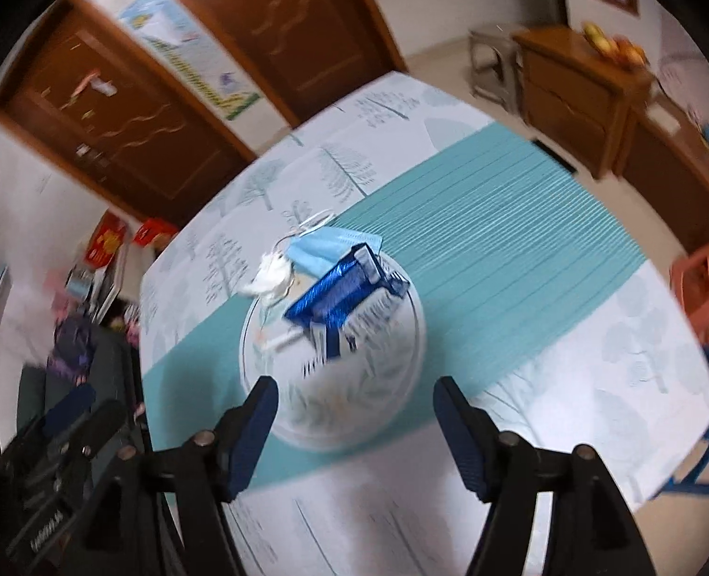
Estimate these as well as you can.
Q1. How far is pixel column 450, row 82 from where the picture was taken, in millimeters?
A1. Roughly 1348 mm from the viewpoint.

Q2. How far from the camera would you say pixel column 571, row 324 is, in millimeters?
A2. 175 mm or so.

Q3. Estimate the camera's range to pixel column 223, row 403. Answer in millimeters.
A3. Close to 286 mm.

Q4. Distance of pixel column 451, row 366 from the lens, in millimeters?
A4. It's about 207 mm away.

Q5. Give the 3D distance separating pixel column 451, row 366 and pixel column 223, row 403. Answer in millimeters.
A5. I get 249 mm.

